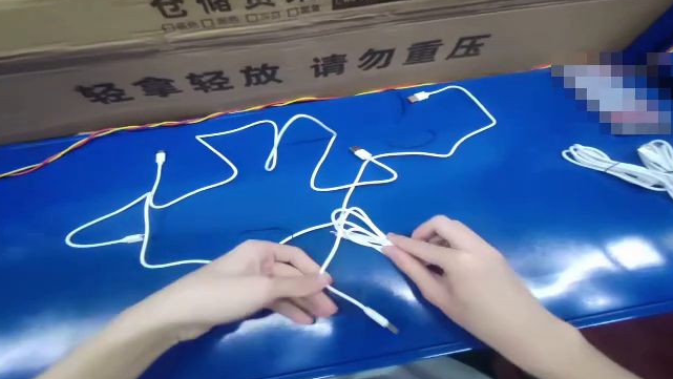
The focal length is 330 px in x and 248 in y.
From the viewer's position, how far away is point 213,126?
432mm

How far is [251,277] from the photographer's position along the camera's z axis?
0.26 meters

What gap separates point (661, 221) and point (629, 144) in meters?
0.13

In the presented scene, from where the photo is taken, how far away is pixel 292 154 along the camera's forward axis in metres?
0.41

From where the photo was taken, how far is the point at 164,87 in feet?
1.22

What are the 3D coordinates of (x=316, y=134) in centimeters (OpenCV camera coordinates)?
(-2.8, -9.6, 42.0)

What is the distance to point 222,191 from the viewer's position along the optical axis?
384 mm

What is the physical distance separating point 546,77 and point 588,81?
2.05 inches

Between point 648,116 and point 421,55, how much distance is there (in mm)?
300

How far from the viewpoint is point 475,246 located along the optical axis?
0.29 meters

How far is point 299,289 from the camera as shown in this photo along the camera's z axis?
0.28 m

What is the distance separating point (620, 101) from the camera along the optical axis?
17.00 inches

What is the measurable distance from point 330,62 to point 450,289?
336 mm

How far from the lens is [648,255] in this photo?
13.90 inches

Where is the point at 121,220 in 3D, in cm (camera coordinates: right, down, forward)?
(-24.4, 4.4, 37.7)

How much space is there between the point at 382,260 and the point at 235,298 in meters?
0.15

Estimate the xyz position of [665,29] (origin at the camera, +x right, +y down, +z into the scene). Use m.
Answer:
(0.420, -0.272, 0.406)
